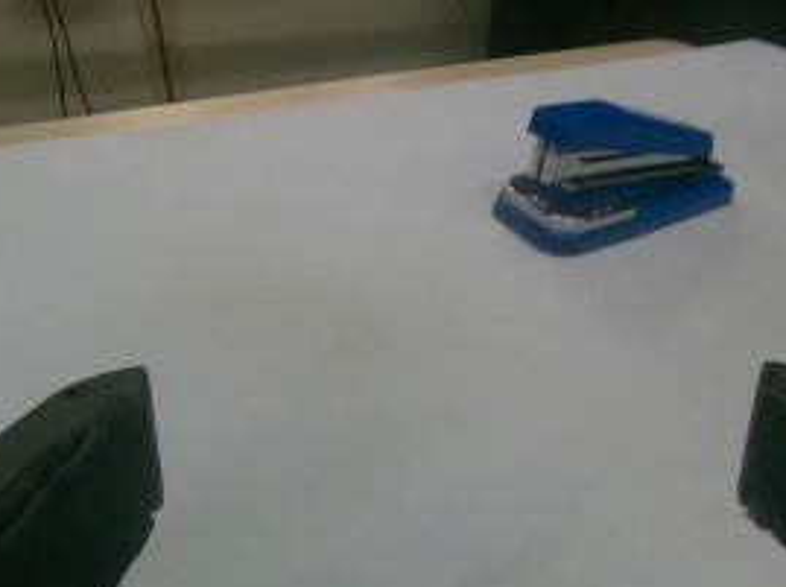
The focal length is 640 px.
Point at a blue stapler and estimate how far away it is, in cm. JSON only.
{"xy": [623, 176], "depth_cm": 30.9}
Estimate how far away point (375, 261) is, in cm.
28.7
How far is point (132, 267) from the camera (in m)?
0.275
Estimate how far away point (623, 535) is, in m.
0.181
